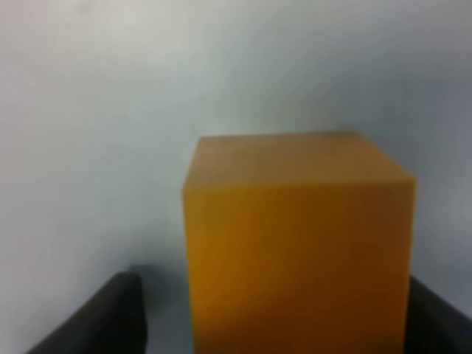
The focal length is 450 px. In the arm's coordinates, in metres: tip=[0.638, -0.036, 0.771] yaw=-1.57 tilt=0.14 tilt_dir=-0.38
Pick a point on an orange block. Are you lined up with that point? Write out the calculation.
Orange block: at (299, 219)
Going straight down, the gripper lands at: (246, 289)
Gap right in the image ~ 0.006 m
Gap up in the image ~ 0.031 m
Image right, in the arm's axes = (cos(yaw), sin(yaw)) = (cos(-1.57), sin(-1.57)) = (0.001, -1.000)
Image up, in the arm's axes = (-sin(yaw), cos(yaw)) = (1.000, 0.001)
Move = gap right * image right + gap up * image up = 0.006 * (0.001, -1.000) + 0.031 * (1.000, 0.001) = (0.031, -0.006) m
Goal = tip + move = (0.638, -0.036) + (0.031, -0.006) = (0.669, -0.042) m
Length of the move = sqrt(0.031**2 + (-0.006)**2) = 0.032 m
Lined up (within 0.02 m)? 0.032 >= 0.02, so no
